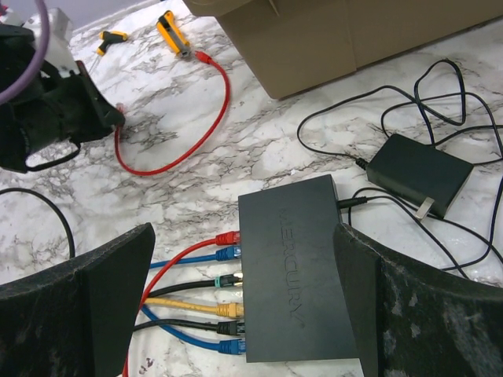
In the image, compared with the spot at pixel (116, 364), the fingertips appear higher.
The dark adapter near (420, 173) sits 18.5 centimetres from the gripper's fingertips.
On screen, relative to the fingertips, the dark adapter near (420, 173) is higher.
